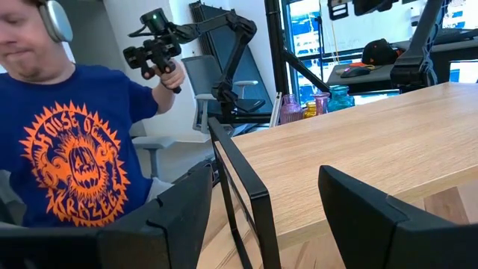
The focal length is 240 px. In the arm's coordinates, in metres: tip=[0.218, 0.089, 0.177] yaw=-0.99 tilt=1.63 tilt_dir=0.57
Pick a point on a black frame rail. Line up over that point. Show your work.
Black frame rail: pixel (261, 223)
Where the gripper would land: (280, 265)
Error right in the image ≈ -0.006 m
Error up in the image ≈ 0.014 m
Image right, in the arm's axes = (cos(yaw), sin(yaw)) = (cos(-0.99), sin(-0.99)) = (0.549, -0.836)
Image up, in the arm's axes = (-sin(yaw), cos(yaw)) = (0.836, 0.549)
Move = error right × image right + error up × image up = -0.006 × (0.549, -0.836) + 0.014 × (0.836, 0.549) = (0.008, 0.013) m
Target = tip + move = (0.218, 0.089) + (0.008, 0.013) = (0.226, 0.102) m
Length of the move = √(0.008² + 0.013²) = 0.015 m
Lined up before moving (within 0.02 m)? 0.015 < 0.02, so yes
